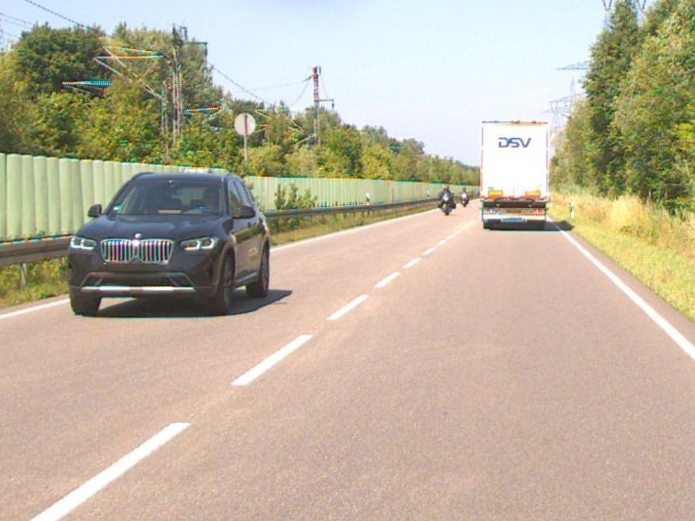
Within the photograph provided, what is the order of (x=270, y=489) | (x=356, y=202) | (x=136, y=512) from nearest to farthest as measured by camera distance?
(x=136, y=512)
(x=270, y=489)
(x=356, y=202)

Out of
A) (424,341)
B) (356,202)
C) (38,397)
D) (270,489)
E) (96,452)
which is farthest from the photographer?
(356,202)

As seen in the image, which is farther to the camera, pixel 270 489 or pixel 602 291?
pixel 602 291

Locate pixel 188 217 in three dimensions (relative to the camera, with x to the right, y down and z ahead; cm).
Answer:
(-202, -54, 2016)

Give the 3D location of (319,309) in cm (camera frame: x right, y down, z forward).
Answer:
(-34, 59, 1956)

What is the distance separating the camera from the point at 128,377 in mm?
12735

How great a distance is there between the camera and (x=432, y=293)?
2226 cm

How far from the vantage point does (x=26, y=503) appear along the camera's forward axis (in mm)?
7729

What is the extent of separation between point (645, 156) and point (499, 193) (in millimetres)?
17743

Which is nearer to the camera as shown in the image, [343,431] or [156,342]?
[343,431]

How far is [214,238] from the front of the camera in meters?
19.5

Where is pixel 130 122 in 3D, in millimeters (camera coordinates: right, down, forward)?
(-5413, -3348, 39668)

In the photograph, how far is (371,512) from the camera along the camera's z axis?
7325 mm

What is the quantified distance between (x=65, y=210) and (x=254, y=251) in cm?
674

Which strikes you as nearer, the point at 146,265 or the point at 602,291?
the point at 146,265

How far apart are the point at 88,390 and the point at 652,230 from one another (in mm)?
33398

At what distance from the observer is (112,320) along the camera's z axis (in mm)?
18390

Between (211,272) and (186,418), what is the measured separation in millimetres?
8884

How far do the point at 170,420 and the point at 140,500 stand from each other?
248 centimetres

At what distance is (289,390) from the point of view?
11852 millimetres

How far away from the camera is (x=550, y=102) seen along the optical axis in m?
55.9

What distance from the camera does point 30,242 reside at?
2300 centimetres

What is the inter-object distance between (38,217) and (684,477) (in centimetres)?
1771
